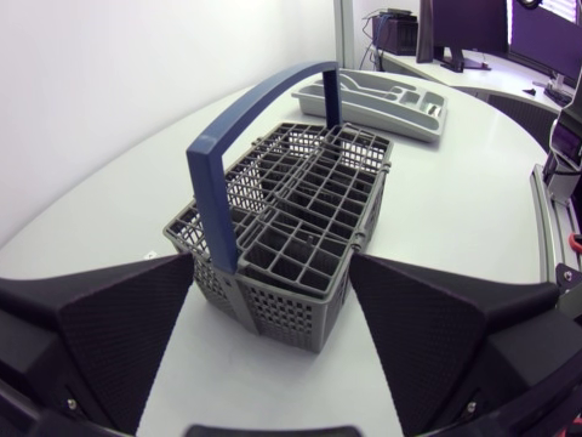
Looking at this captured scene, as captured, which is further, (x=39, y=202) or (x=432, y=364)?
(x=39, y=202)

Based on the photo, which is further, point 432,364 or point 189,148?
point 189,148

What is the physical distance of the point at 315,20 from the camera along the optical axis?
1047mm

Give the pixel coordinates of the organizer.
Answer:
[374,103]

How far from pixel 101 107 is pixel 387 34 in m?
1.361

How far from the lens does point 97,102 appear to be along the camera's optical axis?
0.494 meters

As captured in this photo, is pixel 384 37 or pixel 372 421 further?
pixel 384 37

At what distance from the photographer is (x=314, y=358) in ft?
0.802

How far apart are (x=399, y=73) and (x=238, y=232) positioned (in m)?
1.368

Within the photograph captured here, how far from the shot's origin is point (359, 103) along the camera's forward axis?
2.006ft

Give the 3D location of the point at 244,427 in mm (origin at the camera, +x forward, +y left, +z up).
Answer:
(195, 38, -192)

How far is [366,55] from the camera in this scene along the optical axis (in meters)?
1.369

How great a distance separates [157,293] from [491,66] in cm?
197.7

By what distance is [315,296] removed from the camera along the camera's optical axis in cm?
16.9

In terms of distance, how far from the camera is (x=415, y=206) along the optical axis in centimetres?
38.4

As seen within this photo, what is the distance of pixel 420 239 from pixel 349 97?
425 mm

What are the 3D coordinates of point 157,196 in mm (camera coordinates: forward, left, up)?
(451, 240, 38)

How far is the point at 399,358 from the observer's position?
7.4 cm
